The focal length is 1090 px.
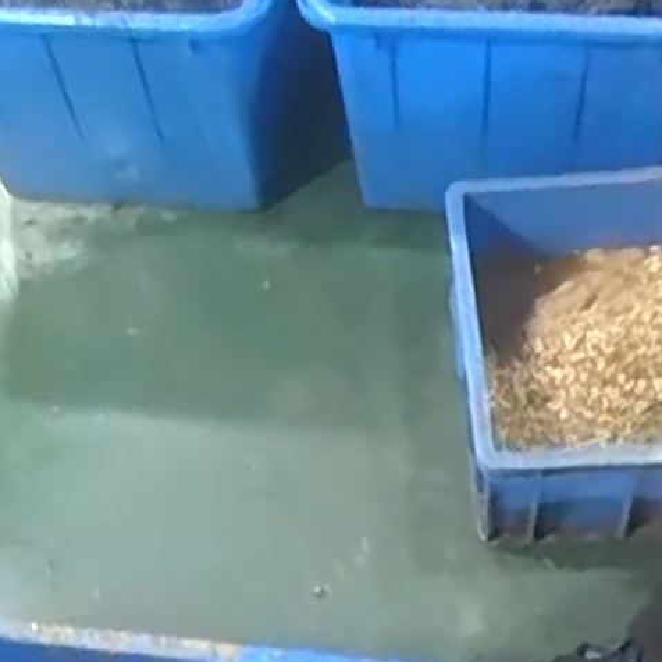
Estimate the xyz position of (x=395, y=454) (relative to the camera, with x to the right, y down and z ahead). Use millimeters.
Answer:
(69, 131, 1179)

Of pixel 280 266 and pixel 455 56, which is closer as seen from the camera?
pixel 455 56

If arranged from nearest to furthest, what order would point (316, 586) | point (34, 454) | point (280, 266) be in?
point (316, 586), point (34, 454), point (280, 266)

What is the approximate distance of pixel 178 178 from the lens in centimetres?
138.4

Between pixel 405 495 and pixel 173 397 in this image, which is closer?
pixel 405 495

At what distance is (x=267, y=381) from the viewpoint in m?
1.272

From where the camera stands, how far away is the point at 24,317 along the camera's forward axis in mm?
1353

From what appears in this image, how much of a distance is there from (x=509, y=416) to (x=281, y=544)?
0.873 ft

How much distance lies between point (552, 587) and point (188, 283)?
0.565 metres

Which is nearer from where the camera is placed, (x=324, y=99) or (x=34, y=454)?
(x=34, y=454)

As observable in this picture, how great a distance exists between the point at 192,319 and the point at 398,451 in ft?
1.024

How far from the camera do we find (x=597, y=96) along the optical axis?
1.153 metres

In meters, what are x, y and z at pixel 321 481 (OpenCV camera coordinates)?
(-0.010, 0.159, 1.168)

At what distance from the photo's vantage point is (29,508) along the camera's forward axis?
115.9cm

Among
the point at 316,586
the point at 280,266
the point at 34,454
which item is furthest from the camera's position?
the point at 280,266

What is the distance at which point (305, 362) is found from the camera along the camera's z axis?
1.293 meters

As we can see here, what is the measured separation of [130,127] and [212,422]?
37.5cm

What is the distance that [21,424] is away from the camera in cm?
123.8

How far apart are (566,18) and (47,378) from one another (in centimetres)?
71.8

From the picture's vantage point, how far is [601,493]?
105.1 cm

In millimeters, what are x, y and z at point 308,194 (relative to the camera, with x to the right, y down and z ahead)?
(-30, -180, 1416)

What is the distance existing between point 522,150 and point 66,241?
1.966 ft

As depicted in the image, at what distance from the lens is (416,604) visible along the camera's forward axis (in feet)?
3.563
